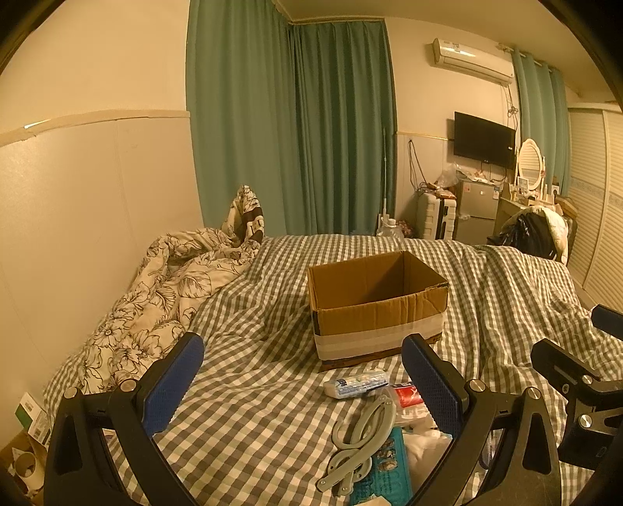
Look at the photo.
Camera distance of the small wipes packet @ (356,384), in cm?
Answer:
26.2 cm
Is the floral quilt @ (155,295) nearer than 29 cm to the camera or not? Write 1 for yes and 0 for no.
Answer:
0
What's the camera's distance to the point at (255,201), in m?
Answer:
0.693 m
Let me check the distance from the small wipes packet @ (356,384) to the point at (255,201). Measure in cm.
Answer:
58.6 cm
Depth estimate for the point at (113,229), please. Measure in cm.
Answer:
45.4 cm
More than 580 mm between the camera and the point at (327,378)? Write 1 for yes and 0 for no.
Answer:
0
